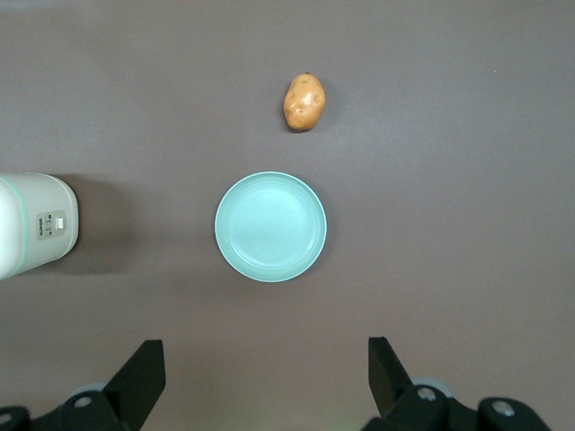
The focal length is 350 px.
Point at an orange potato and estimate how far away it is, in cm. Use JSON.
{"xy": [305, 102], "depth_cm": 56.1}
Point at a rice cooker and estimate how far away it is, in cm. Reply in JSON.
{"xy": [35, 224], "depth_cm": 51.9}
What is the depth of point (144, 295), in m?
0.660
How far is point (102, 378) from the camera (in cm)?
68.2
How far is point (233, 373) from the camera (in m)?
0.674
